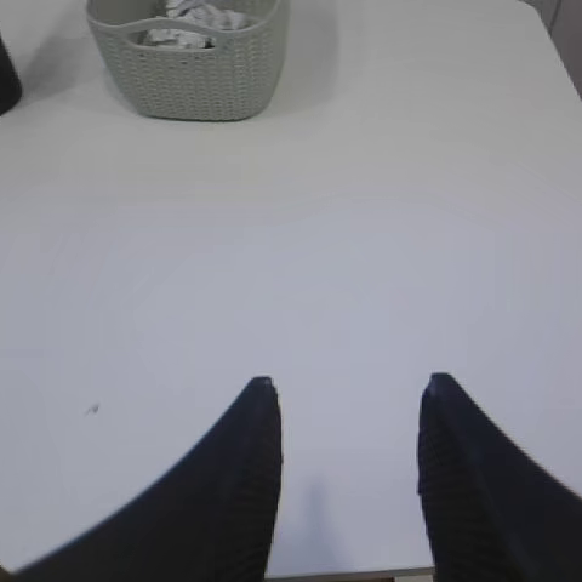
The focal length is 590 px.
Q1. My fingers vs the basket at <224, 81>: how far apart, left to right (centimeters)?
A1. It comes to 9.2cm to the left.

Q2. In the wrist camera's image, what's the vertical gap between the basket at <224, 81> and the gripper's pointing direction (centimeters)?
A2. Looks like 0.9cm up.

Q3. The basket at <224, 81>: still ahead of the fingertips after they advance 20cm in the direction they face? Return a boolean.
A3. True

